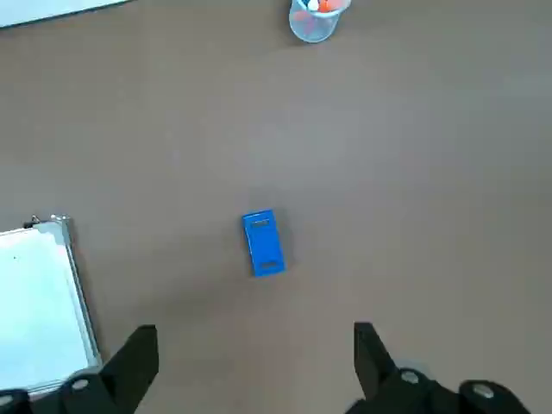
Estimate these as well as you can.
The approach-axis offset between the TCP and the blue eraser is 41 cm.
